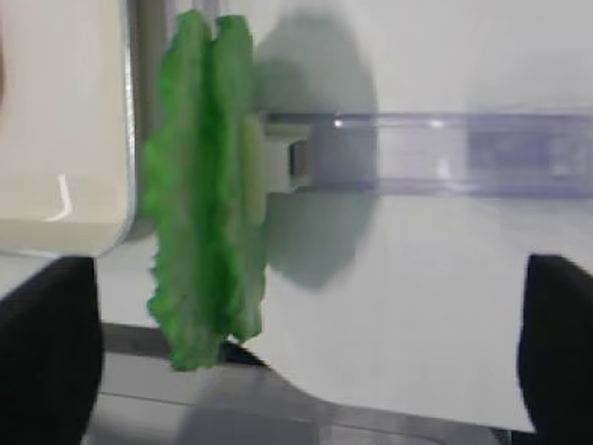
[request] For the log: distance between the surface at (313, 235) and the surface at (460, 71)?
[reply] 0.093 metres.
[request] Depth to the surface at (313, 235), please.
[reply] 0.322 metres.
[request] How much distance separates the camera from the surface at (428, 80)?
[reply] 0.292 metres.
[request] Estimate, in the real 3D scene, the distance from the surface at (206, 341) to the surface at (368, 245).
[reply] 0.101 metres.
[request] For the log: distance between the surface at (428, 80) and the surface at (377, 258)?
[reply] 0.078 metres.
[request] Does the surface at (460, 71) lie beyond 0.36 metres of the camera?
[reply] No.
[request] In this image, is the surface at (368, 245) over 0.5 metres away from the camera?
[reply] No.
